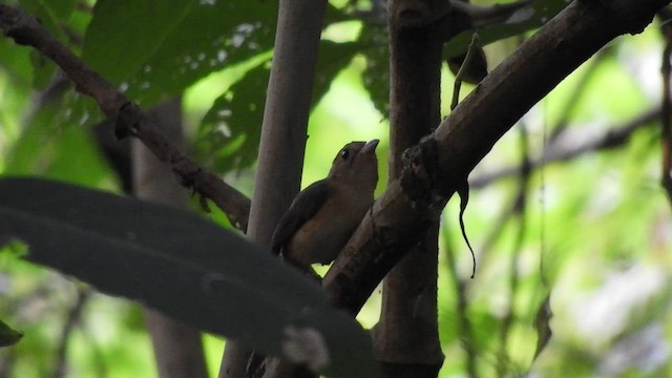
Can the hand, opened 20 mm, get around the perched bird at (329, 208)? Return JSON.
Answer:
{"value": false}
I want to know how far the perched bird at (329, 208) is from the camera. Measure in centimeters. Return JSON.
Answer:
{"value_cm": 104.1}
